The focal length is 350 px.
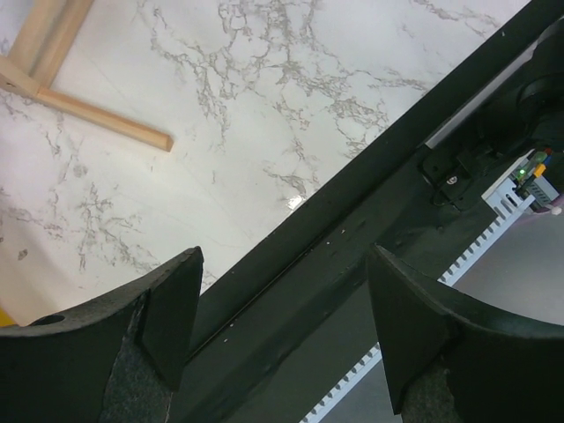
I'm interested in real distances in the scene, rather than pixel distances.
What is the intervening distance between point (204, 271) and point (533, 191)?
366 millimetres

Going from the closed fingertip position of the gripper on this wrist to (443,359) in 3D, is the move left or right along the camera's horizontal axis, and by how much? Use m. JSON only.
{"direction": "right", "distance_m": 0.037}

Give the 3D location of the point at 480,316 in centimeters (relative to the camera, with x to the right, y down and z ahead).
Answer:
(4.3, 2.3, 7.5)

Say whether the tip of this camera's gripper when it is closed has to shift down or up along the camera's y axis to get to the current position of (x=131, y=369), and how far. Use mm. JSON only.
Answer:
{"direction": "down", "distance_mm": 19}

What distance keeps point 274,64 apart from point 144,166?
171 mm

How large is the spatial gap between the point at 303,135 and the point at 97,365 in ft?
1.04

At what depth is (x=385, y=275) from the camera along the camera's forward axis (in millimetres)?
121

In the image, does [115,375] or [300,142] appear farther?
[300,142]

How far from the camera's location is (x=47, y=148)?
33.2 cm

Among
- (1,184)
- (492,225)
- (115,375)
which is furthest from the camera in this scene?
(492,225)

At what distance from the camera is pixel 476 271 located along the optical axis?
0.36 metres

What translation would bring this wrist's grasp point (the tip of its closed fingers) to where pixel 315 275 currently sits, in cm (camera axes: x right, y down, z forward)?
(3.0, 4.4, 19.5)

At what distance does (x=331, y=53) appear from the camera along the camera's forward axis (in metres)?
0.37

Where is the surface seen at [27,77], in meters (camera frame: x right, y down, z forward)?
(-0.225, -0.118, 0.296)

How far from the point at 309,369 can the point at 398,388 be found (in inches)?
9.66

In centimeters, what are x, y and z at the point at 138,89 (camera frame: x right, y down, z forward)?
(-15.0, -12.5, 34.7)

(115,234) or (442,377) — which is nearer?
(442,377)

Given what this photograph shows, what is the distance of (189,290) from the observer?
0.13 m

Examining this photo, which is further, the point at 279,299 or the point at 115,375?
the point at 279,299

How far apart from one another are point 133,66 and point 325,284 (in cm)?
29.4

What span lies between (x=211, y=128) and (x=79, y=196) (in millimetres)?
143

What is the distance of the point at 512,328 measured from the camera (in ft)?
0.21

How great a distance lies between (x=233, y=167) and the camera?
13.75 inches

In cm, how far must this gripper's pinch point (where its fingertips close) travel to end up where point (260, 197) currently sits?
20.4

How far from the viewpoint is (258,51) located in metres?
0.36

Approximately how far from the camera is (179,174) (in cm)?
34.3

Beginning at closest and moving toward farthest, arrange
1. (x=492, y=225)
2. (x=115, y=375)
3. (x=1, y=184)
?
(x=115, y=375)
(x=1, y=184)
(x=492, y=225)
